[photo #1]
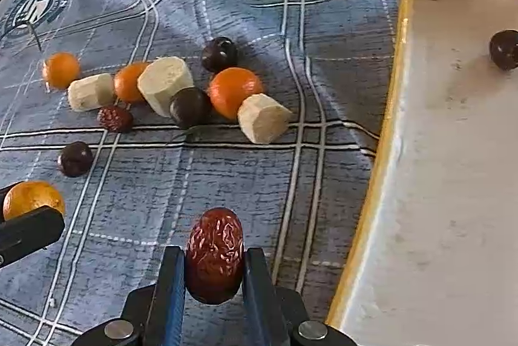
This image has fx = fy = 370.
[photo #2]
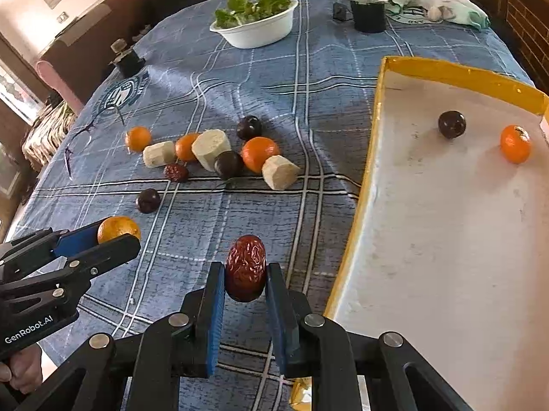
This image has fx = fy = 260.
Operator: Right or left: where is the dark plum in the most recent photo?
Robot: right
